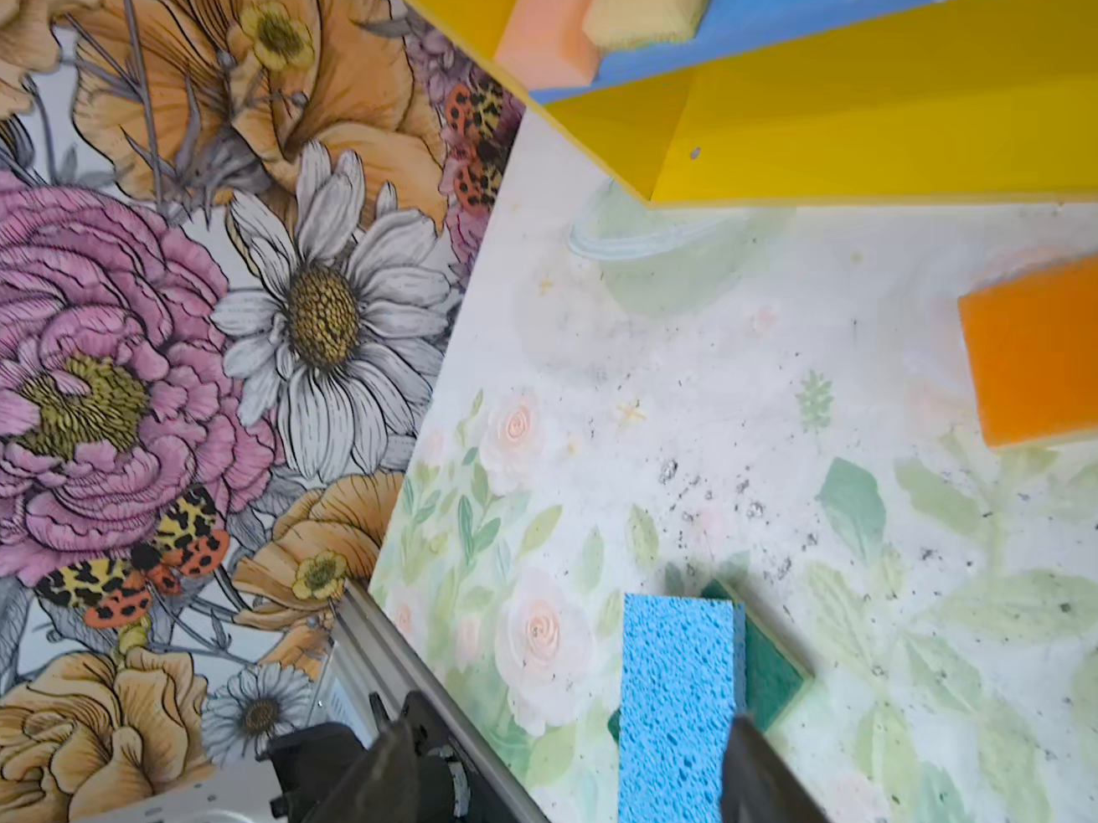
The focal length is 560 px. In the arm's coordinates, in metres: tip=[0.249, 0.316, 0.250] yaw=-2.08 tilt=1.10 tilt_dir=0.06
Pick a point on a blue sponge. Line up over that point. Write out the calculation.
Blue sponge: at (679, 634)
Spot straight below the gripper: (950, 698)
Offset right in the image ≈ -0.119 m
Offset up in the image ≈ 0.029 m
Image right, in the arm's axes = (cos(yaw), sin(yaw)) = (cos(-2.08), sin(-2.08)) = (-0.487, -0.873)
Image up, in the arm's axes = (-sin(yaw), cos(yaw)) = (0.873, -0.487)
Move = offset right × image right + offset up × image up = -0.119 × (-0.487, -0.873) + 0.029 × (0.873, -0.487) = (0.083, 0.090) m
New position = tip + move = (0.249, 0.316) + (0.083, 0.090) = (0.332, 0.406) m
Length of the move = √(0.083² + 0.090²) = 0.122 m
Lined up before the move (within 0.02 m)? 0.122 ≥ 0.02, so no
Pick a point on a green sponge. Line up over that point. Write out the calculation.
Green sponge: at (775, 672)
Spot straight below the gripper: (950, 698)
Offset right in the image ≈ -0.073 m
Offset up in the image ≈ 0.010 m
Image right, in the arm's axes = (cos(yaw), sin(yaw)) = (cos(-2.08), sin(-2.08)) = (-0.487, -0.873)
Image up, in the arm's axes = (-sin(yaw), cos(yaw)) = (0.873, -0.487)
Move = offset right × image right + offset up × image up = -0.073 × (-0.487, -0.873) + 0.010 × (0.873, -0.487) = (0.044, 0.059) m
New position = tip + move = (0.249, 0.316) + (0.044, 0.059) = (0.293, 0.375) m
Length of the move = √(0.044² + 0.059²) = 0.074 m
Lined up before the move (within 0.02 m)? 0.074 ≥ 0.02, so no
